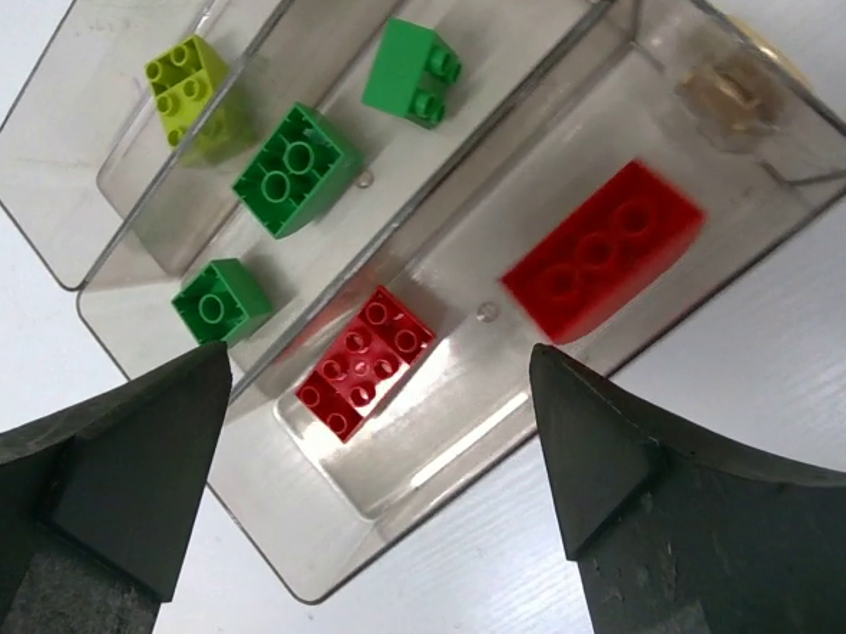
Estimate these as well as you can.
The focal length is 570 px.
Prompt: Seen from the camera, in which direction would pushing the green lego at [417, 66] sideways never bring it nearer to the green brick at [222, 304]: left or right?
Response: right

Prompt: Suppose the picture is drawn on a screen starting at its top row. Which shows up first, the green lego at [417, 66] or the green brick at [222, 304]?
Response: the green lego

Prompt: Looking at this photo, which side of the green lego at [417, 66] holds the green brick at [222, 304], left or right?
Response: left

